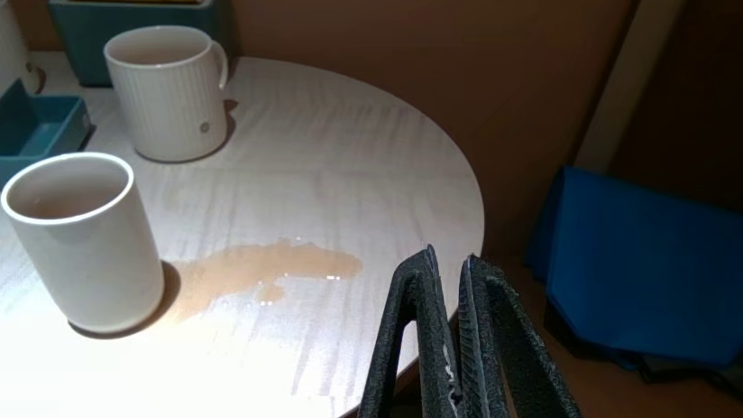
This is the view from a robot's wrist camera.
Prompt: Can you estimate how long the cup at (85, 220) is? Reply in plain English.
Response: My estimate is 117 millimetres.

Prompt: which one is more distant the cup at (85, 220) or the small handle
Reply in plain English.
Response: My answer is the small handle.

